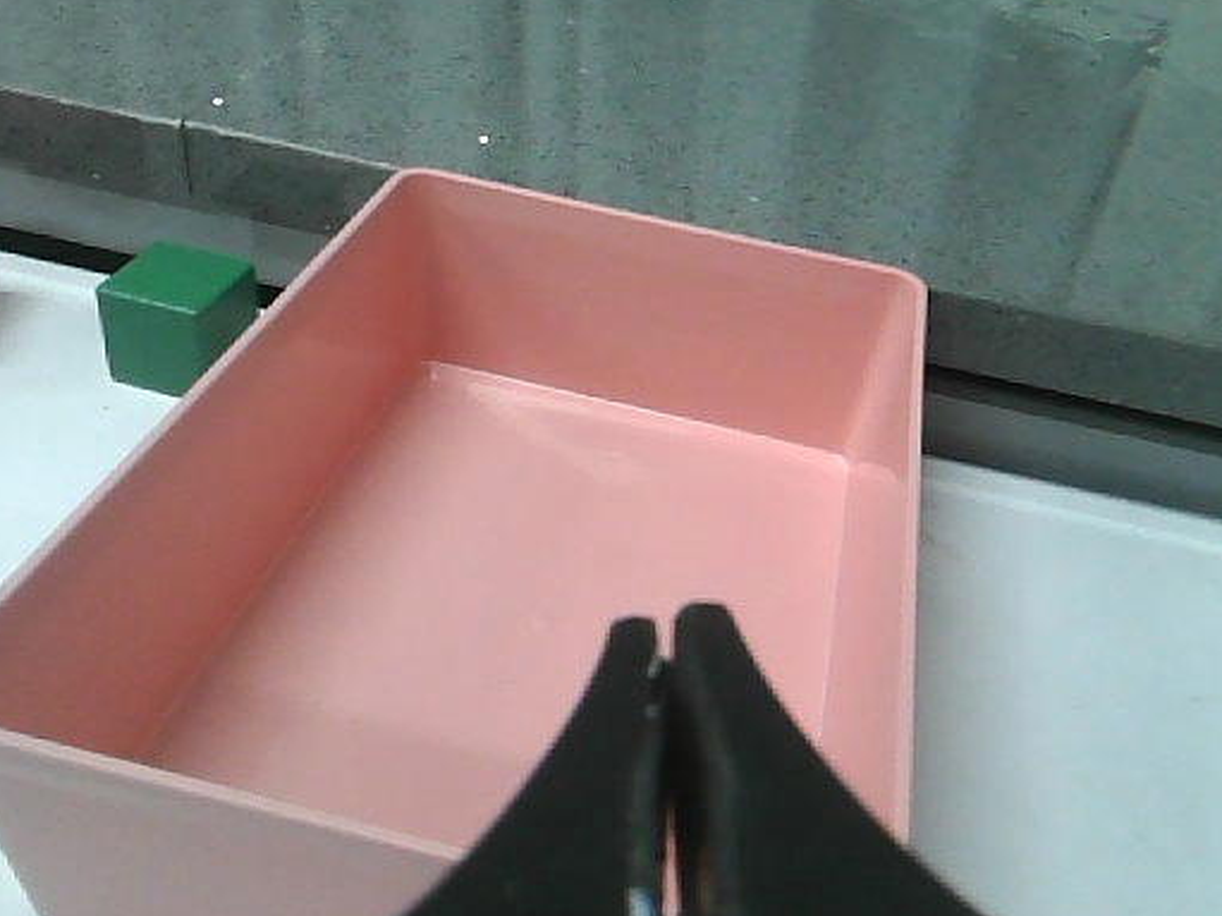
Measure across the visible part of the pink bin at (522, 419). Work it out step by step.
Physical span ≈ 25.1 cm
Edges: (26, 566), (913, 593)
Span in pixels = √((913 - 26)² + (593 - 566)²) = 887 px
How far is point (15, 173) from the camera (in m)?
0.59
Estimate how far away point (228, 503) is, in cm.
41.1
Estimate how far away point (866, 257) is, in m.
0.54
